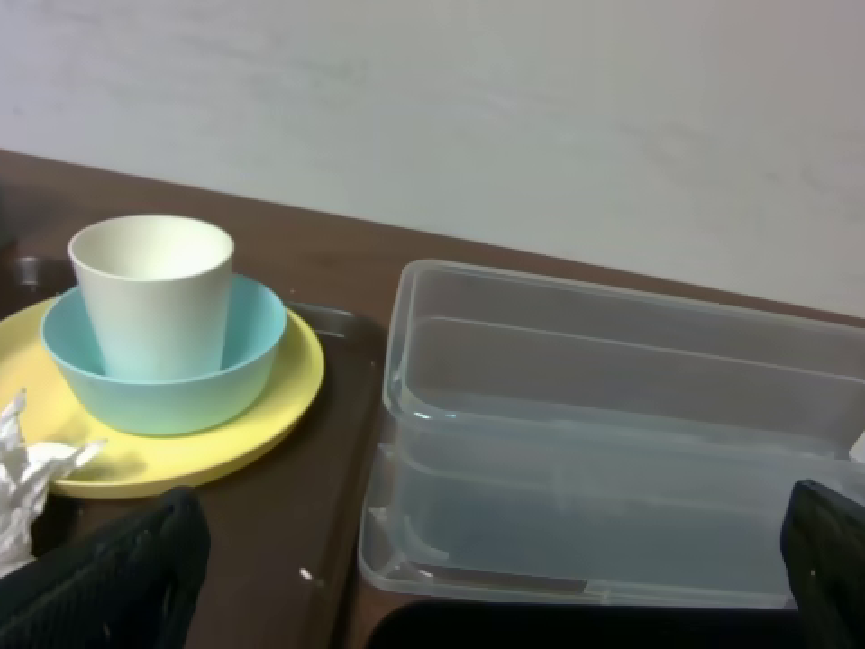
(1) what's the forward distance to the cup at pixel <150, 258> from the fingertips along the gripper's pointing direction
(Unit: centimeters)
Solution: That'd be 22.8 centimeters.
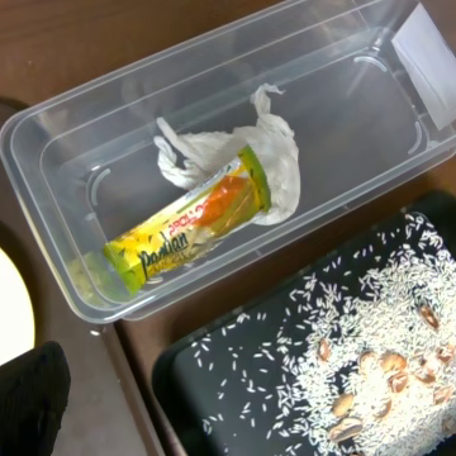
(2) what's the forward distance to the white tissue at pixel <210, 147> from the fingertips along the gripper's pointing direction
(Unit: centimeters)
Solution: That'd be 24.3 centimeters.
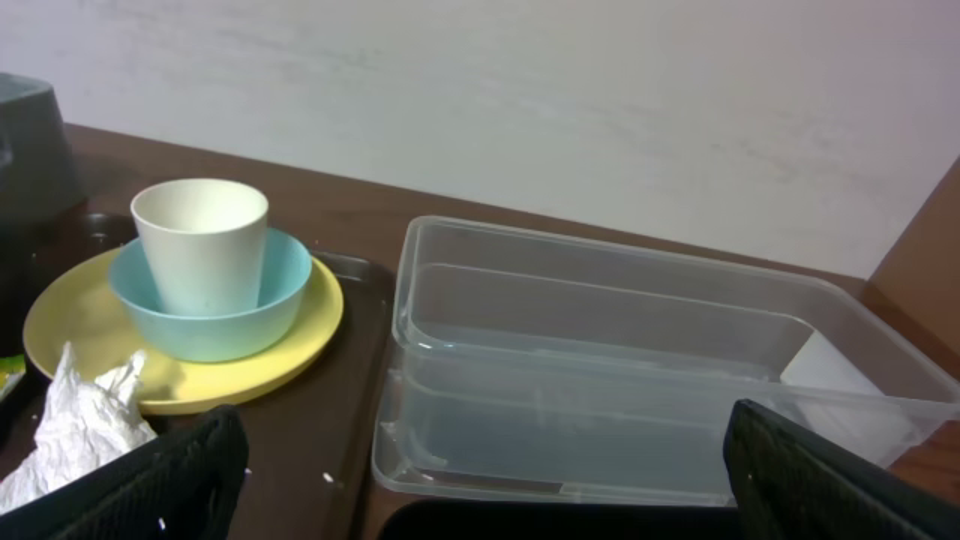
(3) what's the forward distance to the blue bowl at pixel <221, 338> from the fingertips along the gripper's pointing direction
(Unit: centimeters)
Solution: That'd be 17.4 centimeters.
